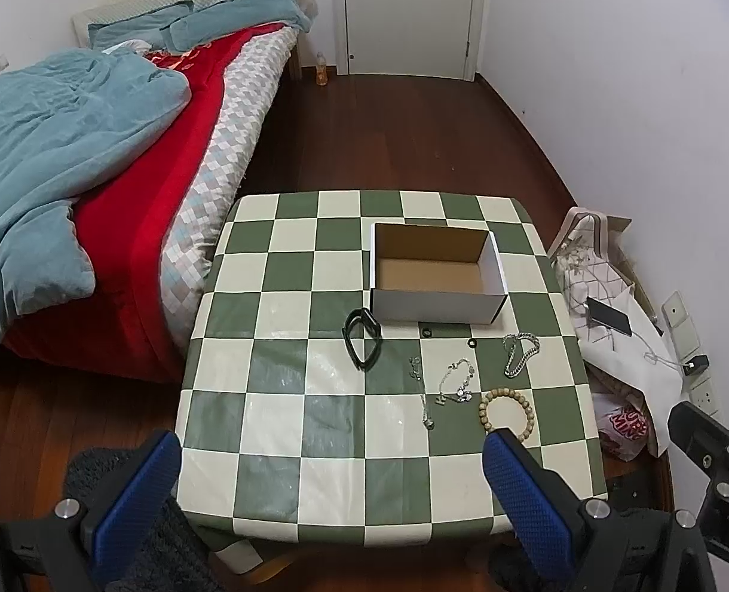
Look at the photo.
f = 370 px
Input: How far is the green-and-white checkered table near (278,455) located from the bed near (98,167), in cm?
Output: Roughly 69 cm.
Input: How far is pixel (193,274) located from the open white cardboard box near (436,306), in cm?
Output: Roughly 39 cm.
Input: How far is pixel (227,244) located from pixel (183,137), in cm?
Output: Roughly 39 cm.
Input: How far is pixel (603,120) located from pixel (27,385), in cm?
Output: Roughly 227 cm.
Input: How far is pixel (369,82) located from pixel (88,230), in cm?
Output: Roughly 211 cm.
Input: What's the z-distance of pixel (603,120) from the camera, in cm?
Output: Depth: 102 cm.
Input: how much farther is the bed near (98,167) compared to the green-and-white checkered table near (278,455)
(Unit: cm)
Output: The gap is 20 cm.
